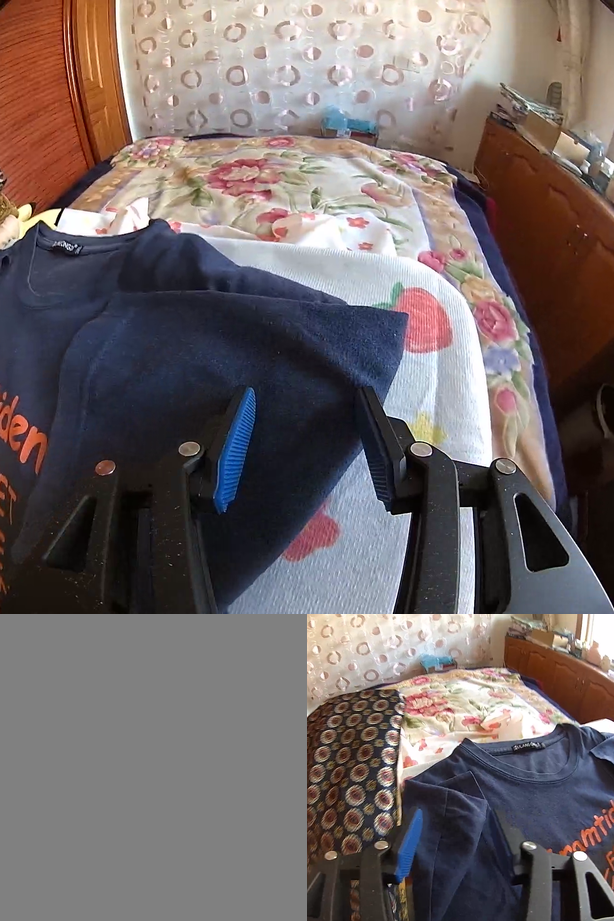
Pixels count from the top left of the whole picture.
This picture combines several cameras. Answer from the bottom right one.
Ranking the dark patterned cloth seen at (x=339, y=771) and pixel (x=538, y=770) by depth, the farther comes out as pixel (x=538, y=770).
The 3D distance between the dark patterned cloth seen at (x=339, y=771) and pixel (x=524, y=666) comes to 77.2 inches.
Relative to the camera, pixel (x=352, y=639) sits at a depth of 42.5 inches.
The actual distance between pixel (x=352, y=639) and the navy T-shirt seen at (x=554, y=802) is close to 73.7 inches.
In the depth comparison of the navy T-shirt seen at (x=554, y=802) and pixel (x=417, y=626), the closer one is the navy T-shirt seen at (x=554, y=802).
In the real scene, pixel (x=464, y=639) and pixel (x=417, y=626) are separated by 20.2 inches, point to point.
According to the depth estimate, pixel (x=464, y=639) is 58.6 inches from the camera.
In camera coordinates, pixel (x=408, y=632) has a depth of 50.0 inches.
